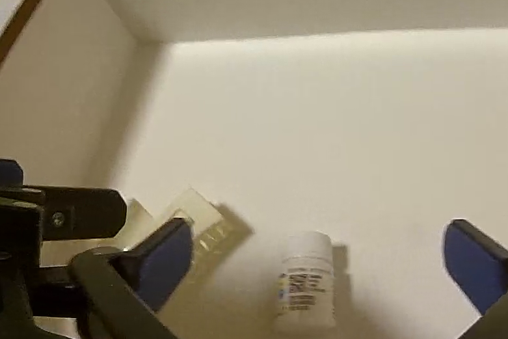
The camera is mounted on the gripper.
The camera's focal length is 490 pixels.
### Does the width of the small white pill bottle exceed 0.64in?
yes

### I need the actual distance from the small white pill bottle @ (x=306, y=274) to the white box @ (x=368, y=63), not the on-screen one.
5.9in

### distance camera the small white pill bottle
8.7in

